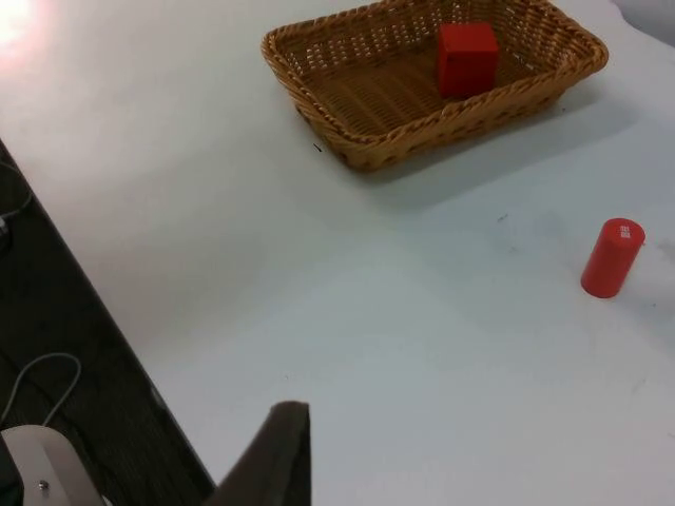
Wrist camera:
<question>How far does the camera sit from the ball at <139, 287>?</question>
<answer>I don't see any ball in this image.</answer>
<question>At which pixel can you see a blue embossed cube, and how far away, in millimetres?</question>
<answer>I can't tell, because I don't see any blue embossed cube.</answer>
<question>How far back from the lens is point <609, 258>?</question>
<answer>About 459 mm</answer>
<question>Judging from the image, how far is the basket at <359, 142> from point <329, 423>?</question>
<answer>About 229 mm</answer>
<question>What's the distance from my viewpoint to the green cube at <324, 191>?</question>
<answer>This photo doesn't show any green cube.</answer>
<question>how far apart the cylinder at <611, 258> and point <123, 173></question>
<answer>About 411 mm</answer>
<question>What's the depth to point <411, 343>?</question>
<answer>About 460 mm</answer>
